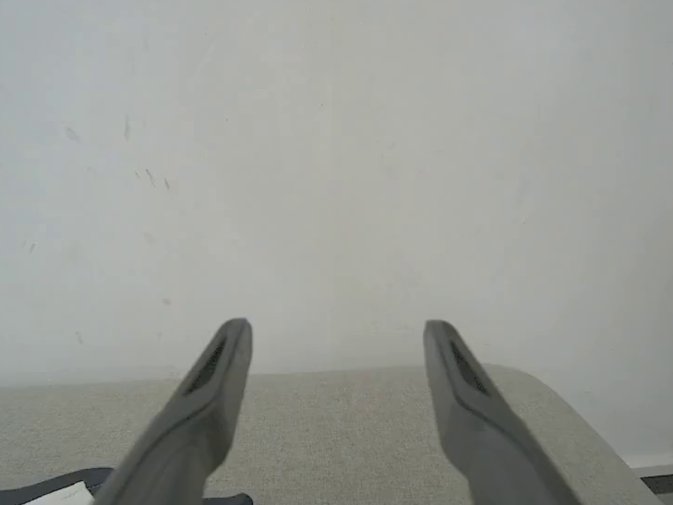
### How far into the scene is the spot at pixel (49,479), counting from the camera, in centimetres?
It's roughly 32.6 centimetres from the lens.

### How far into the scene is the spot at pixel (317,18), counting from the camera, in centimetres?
It's roughly 47.1 centimetres from the lens.

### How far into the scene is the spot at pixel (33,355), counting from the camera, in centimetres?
It's roughly 60.0 centimetres from the lens.

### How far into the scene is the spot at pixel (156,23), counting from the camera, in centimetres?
It's roughly 46.8 centimetres from the lens.

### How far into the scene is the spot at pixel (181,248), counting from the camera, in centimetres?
It's roughly 55.8 centimetres from the lens.

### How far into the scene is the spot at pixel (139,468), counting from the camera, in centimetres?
It's roughly 7.0 centimetres from the lens.

